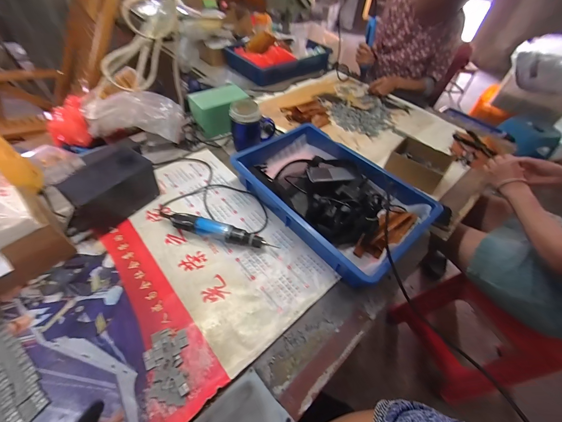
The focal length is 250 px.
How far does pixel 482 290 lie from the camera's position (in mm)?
667

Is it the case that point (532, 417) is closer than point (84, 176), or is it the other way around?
point (84, 176)

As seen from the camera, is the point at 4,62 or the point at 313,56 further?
the point at 4,62

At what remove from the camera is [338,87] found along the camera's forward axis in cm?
111.3

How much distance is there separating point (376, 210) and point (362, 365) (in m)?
0.848

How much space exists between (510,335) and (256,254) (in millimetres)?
707

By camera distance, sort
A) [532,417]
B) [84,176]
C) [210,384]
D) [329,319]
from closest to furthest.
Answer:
[210,384] < [329,319] < [84,176] < [532,417]

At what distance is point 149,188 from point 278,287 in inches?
15.23

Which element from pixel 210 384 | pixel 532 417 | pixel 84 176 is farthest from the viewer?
pixel 532 417

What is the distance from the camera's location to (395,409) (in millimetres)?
367

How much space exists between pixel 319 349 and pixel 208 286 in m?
0.233

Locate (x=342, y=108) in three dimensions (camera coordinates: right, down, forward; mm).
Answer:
(250, -415, 996)

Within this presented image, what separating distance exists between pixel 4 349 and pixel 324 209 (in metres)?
0.596

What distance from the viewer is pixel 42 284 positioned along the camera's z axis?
0.463m

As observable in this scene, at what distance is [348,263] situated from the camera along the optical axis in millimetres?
442

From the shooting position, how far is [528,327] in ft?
1.975

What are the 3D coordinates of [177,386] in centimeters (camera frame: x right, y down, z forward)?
(-15.5, 26.4, 37.0)

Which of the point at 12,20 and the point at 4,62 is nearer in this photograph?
the point at 12,20

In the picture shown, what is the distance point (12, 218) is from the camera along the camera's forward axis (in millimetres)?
393

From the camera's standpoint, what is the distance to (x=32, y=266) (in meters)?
0.468

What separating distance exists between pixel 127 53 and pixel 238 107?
27.0 centimetres

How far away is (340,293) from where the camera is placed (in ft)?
1.590

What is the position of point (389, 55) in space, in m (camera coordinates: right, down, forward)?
(0.528, -0.762, 1.202)
